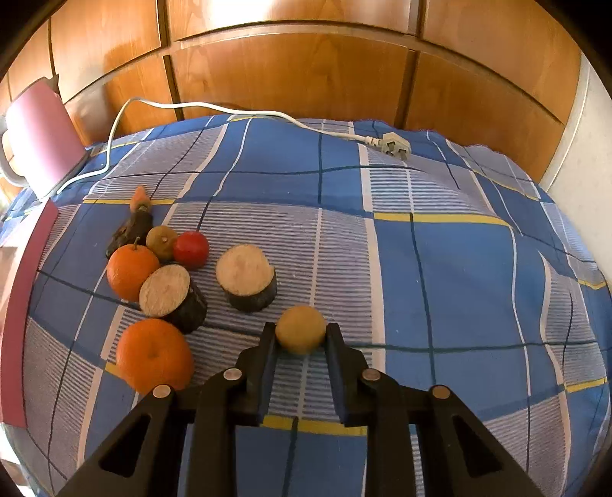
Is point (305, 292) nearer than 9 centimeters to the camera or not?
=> no
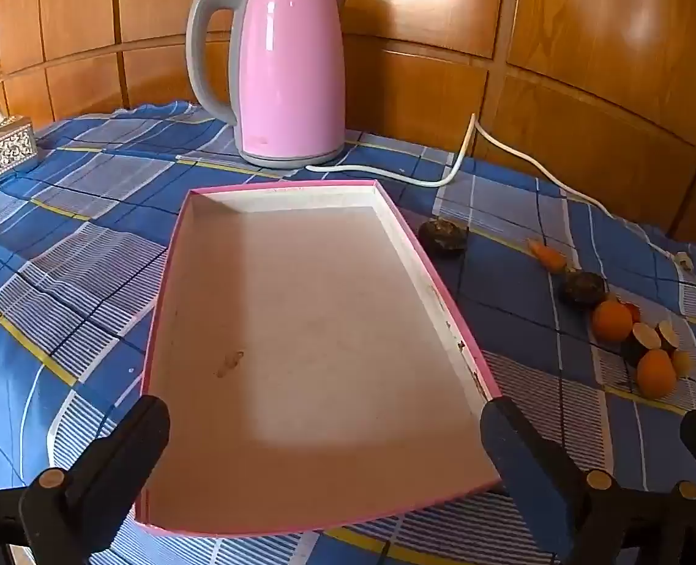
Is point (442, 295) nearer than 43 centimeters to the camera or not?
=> yes
